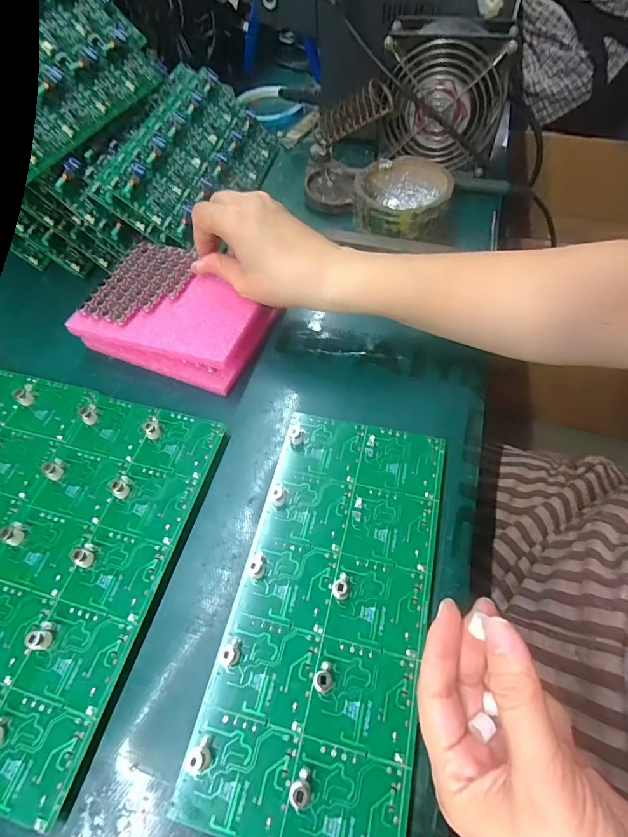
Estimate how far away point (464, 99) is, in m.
0.404
